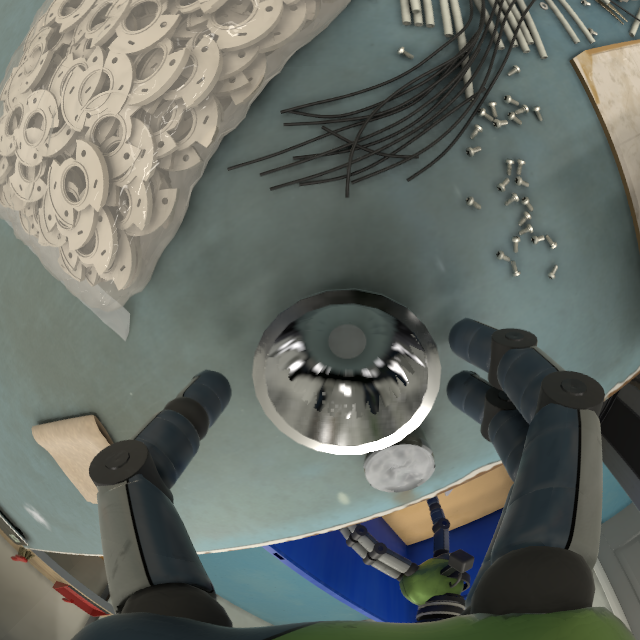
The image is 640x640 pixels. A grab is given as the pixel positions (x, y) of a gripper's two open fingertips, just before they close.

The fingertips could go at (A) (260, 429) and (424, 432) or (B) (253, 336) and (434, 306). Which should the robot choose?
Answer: B

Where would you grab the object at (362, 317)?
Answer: [[252, 348], [442, 350]]

